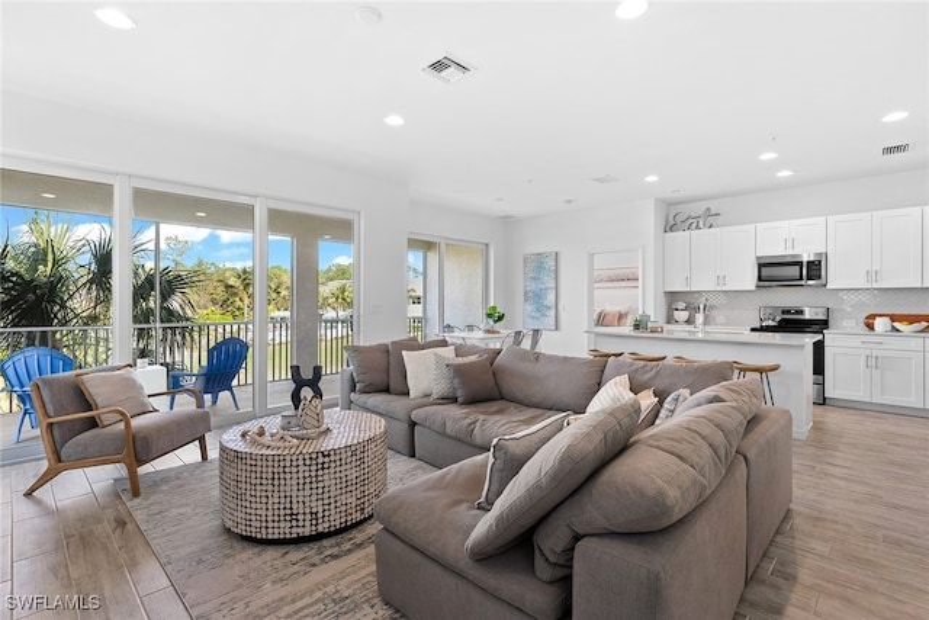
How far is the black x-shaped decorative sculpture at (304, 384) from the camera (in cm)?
295.9
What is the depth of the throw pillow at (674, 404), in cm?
230.3
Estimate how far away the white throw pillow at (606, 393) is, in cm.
282.0
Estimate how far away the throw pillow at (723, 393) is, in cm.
211.5
